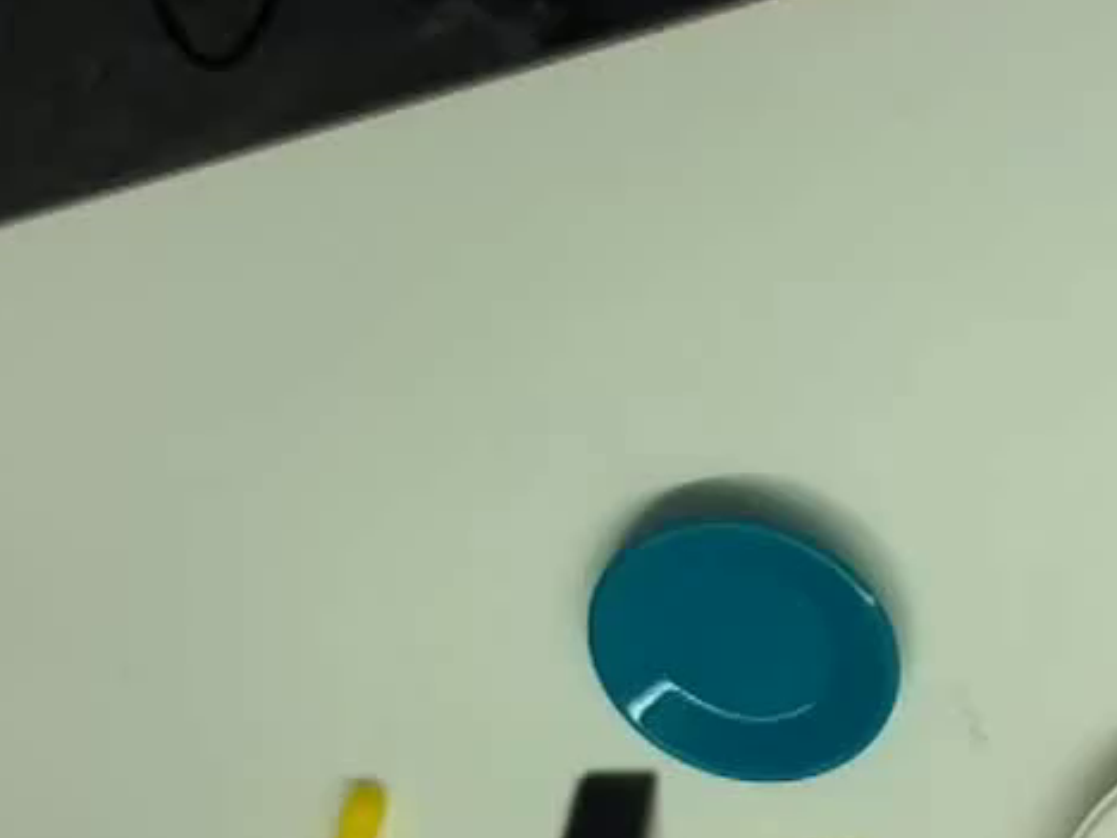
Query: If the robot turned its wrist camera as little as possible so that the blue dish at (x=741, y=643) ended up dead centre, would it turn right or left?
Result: right
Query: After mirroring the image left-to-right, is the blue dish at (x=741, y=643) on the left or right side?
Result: left
